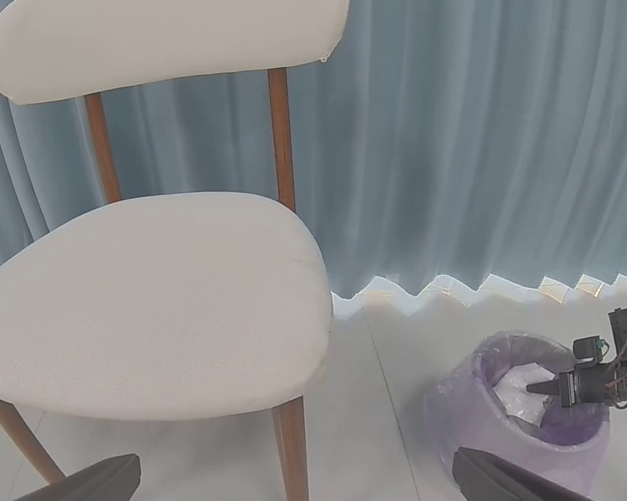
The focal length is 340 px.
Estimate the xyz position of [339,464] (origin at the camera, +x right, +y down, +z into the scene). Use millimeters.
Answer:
(54, 395, 552)

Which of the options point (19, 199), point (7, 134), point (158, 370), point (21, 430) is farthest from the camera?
point (19, 199)

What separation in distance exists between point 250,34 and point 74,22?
0.741 feet

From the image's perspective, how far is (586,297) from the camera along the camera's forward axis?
1.014 m

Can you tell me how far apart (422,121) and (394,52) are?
0.168m

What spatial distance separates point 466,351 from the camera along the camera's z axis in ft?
2.651

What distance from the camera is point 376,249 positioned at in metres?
0.934

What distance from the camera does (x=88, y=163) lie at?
26.29 inches

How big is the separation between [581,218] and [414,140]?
62.4 cm

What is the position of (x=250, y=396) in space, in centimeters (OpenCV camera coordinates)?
(-4.0, 9.4, 20.2)

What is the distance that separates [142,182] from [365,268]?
0.618 meters

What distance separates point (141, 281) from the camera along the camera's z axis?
0.297 m

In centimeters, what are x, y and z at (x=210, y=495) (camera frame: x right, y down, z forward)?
(-17.9, 42.9, 48.4)

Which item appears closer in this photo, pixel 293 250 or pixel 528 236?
pixel 293 250

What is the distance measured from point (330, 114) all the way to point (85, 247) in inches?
22.27

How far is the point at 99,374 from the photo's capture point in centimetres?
20.3

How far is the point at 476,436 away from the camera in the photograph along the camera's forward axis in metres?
0.417

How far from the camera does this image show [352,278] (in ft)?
2.934

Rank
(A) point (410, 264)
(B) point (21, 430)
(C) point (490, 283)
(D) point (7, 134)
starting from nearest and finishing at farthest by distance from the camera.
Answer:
(B) point (21, 430) < (D) point (7, 134) < (A) point (410, 264) < (C) point (490, 283)

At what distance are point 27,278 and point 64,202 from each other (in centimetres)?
49.9

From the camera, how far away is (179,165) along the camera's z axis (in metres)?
0.675

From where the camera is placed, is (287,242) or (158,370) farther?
(287,242)

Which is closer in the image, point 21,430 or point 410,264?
point 21,430
